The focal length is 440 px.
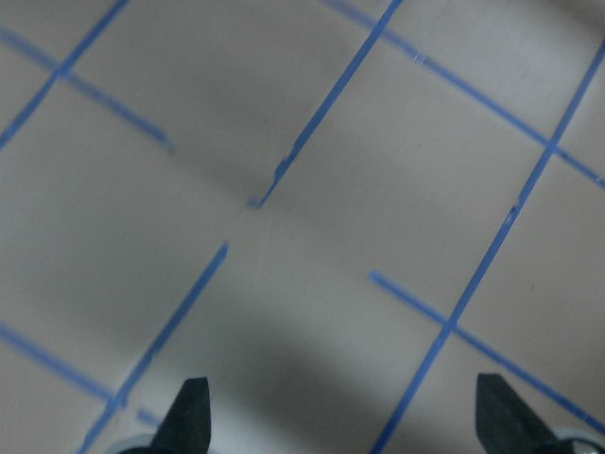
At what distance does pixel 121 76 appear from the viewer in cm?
45.0

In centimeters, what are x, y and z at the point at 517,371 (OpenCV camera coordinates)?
(22.6, 15.2, 46.6)

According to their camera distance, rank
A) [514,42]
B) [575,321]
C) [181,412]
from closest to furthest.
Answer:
1. [181,412]
2. [575,321]
3. [514,42]

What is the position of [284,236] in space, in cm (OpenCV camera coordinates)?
(-2.2, 0.8, 45.2)

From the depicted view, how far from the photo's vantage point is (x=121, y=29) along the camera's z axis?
457 millimetres

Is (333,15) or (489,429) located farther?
(333,15)

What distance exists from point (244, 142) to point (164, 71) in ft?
0.36

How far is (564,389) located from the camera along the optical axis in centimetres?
47.2

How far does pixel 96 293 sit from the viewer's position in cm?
42.1

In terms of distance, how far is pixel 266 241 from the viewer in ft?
1.47

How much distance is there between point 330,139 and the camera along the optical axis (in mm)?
472

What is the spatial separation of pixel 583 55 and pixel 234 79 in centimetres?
41.9

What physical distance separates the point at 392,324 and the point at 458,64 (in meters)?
0.30

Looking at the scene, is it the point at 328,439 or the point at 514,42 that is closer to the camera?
the point at 328,439

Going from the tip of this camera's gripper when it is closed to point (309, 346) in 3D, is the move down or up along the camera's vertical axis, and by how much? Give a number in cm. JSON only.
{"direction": "down", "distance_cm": 6.1}

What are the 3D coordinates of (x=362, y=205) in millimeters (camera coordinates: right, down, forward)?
(61, -25, 467)

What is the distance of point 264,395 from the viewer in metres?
0.43

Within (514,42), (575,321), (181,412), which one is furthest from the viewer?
(514,42)

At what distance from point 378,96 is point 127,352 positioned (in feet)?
1.22

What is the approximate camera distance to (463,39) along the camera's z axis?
20.02 inches

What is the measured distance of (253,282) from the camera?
44.2 centimetres

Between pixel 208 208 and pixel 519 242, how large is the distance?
0.34m

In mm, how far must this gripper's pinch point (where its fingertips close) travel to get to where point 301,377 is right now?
292

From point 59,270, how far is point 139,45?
0.793 ft

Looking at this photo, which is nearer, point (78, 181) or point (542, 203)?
point (78, 181)

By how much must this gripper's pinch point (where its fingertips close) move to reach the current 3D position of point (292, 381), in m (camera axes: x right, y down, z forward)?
(-0.025, 0.094, 0.275)

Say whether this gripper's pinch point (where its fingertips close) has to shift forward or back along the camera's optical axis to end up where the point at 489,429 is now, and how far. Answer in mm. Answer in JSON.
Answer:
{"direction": "back", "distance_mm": 25}
